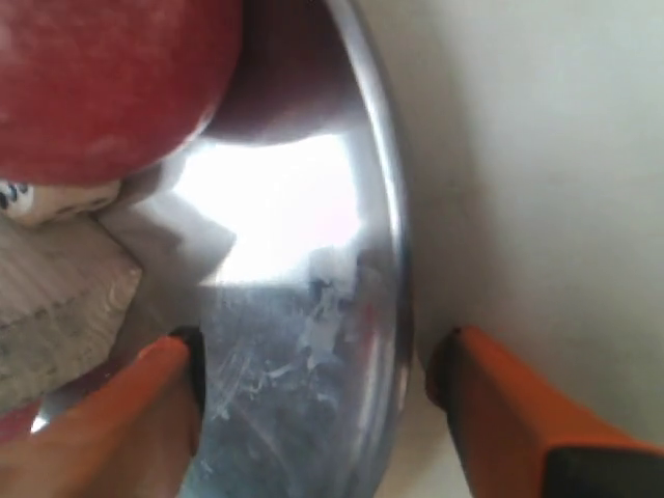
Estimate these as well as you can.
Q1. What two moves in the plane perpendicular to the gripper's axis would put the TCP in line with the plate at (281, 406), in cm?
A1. The gripper should go 1.4 centimetres left and 3.4 centimetres down.

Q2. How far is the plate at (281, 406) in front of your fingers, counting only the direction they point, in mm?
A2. About 27 millimetres, forward only.

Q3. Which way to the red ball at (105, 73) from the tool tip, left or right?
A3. Left, that's it.

